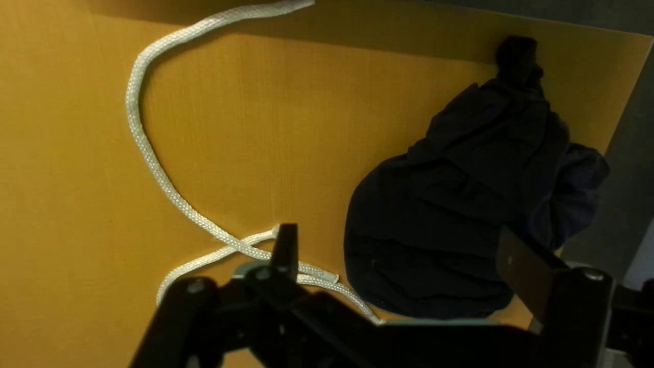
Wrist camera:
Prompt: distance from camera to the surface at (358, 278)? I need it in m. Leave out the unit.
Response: 0.560

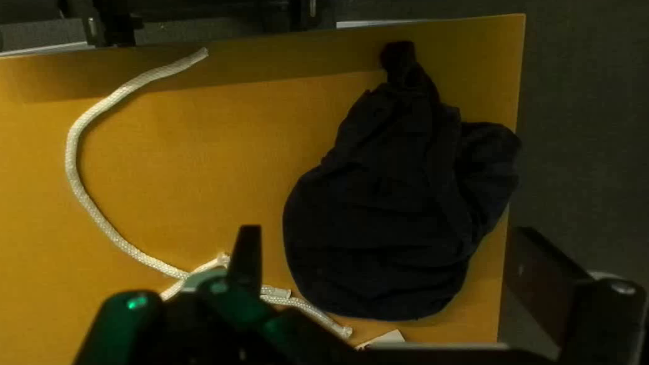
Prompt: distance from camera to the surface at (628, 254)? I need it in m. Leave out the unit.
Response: 2.091

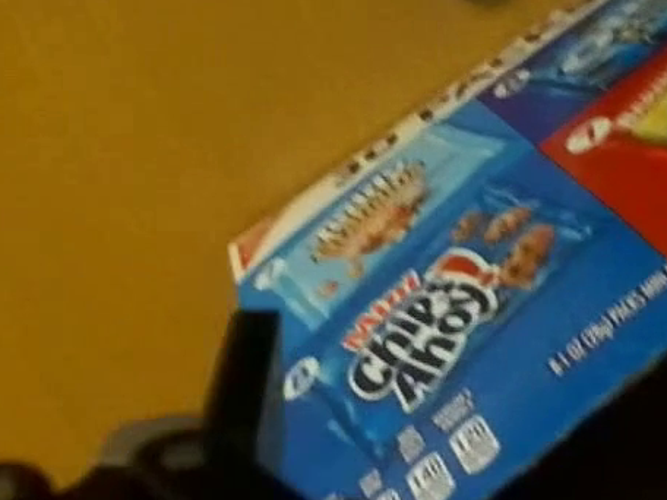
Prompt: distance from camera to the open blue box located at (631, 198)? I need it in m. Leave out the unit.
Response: 0.289

